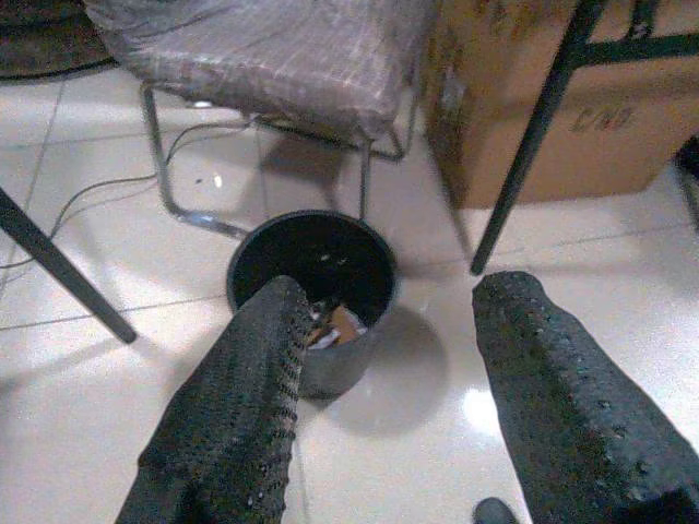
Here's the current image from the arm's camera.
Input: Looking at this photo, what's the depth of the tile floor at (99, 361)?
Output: About 80.8 centimetres
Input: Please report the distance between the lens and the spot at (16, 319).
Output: About 84.6 centimetres
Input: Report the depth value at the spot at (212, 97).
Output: About 65.9 centimetres
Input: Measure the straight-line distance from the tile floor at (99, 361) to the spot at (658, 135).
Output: About 117.7 centimetres
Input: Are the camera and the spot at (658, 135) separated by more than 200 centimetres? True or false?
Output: False
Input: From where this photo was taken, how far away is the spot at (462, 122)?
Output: About 94.1 centimetres
